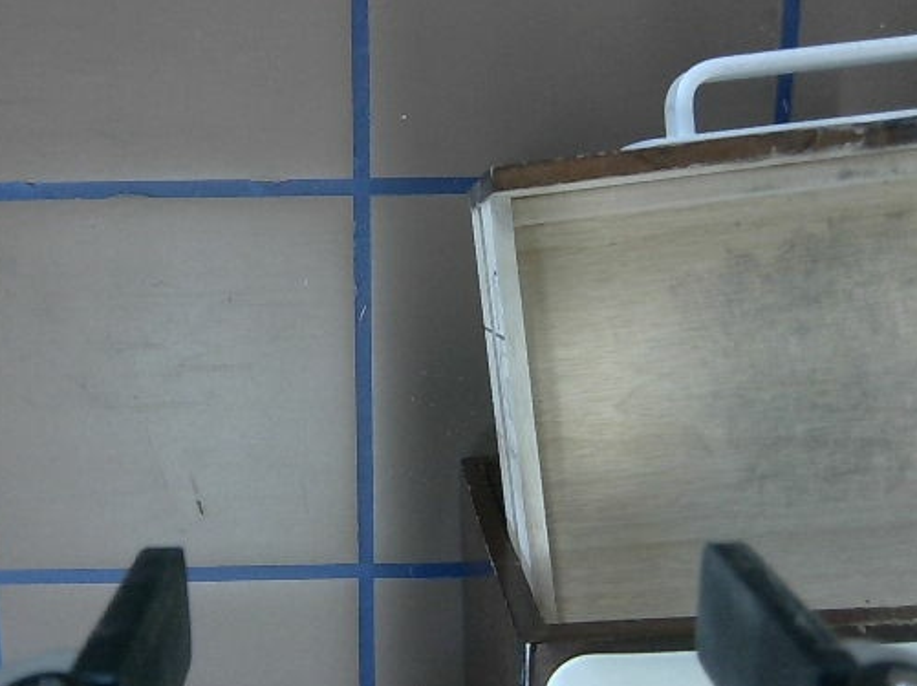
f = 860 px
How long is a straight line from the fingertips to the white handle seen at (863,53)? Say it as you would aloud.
Thirty centimetres
